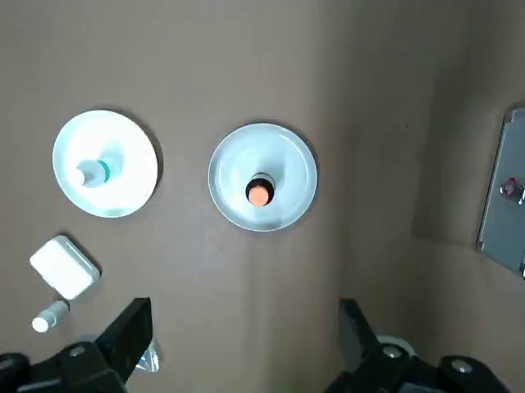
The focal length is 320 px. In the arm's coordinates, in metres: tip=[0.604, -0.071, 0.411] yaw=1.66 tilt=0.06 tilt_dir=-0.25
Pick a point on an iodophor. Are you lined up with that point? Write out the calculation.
Iodophor: at (260, 194)
Going straight down, the gripper lands at: (266, 197)
Error right in the image ≈ -0.008 m
Error up in the image ≈ 0.004 m
Image right, in the arm's axes = (cos(yaw), sin(yaw)) = (cos(1.66), sin(1.66)) = (-0.089, 0.996)
Image up, in the arm's axes = (-sin(yaw), cos(yaw)) = (-0.996, -0.089)
Move = error right · image right + error up · image up = -0.008 · (-0.089, 0.996) + 0.004 · (-0.996, -0.089) = (-0.003, -0.008) m
Goal = tip + move = (0.604, -0.071) + (-0.003, -0.008) = (0.601, -0.079) m
Distance to move = √((-0.003)² + (-0.008)²) = 0.009 m
Lined up (within 0.02 m)? 0.009 < 0.02, so yes
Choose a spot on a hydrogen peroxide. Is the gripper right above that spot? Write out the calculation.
Hydrogen peroxide: at (93, 173)
Going straight down, the gripper lands at: (266, 197)
Error right in the image ≈ -0.276 m
Error up in the image ≈ 0.031 m
Image right, in the arm's axes = (cos(yaw), sin(yaw)) = (cos(1.66), sin(1.66)) = (-0.089, 0.996)
Image up, in the arm's axes = (-sin(yaw), cos(yaw)) = (-0.996, -0.089)
Move = error right · image right + error up · image up = -0.276 · (-0.089, 0.996) + 0.031 · (-0.996, -0.089) = (-0.006, -0.278) m
Goal = tip + move = (0.604, -0.071) + (-0.006, -0.278) = (0.598, -0.349) m
Distance to move = √((-0.006)² + (-0.278)²) = 0.278 m
Lined up (within 0.02 m)? 0.278 ≥ 0.02, so no
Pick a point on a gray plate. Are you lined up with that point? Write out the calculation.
Gray plate: at (227, 205)
Going straight down, the gripper lands at: (266, 197)
Error right in the image ≈ -0.070 m
Error up in the image ≈ -0.032 m
Image right, in the arm's axes = (cos(yaw), sin(yaw)) = (cos(1.66), sin(1.66)) = (-0.089, 0.996)
Image up, in the arm's axes = (-sin(yaw), cos(yaw)) = (-0.996, -0.089)
Move = error right · image right + error up · image up = -0.070 · (-0.089, 0.996) + (-0.032) · (-0.996, -0.089) = (0.038, -0.067) m
Goal = tip + move = (0.604, -0.071) + (0.038, -0.067) = (0.642, -0.138) m
Distance to move = √(0.038² + (-0.067)²) = 0.077 m
Lined up (within 0.02 m)? 0.077 ≥ 0.02, so no
